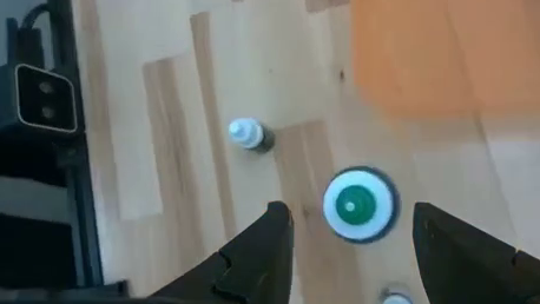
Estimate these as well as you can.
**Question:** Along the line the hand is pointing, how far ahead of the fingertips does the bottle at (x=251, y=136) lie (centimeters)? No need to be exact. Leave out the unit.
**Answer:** 12

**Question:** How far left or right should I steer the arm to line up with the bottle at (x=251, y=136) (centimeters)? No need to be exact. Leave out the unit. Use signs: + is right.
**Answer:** -5

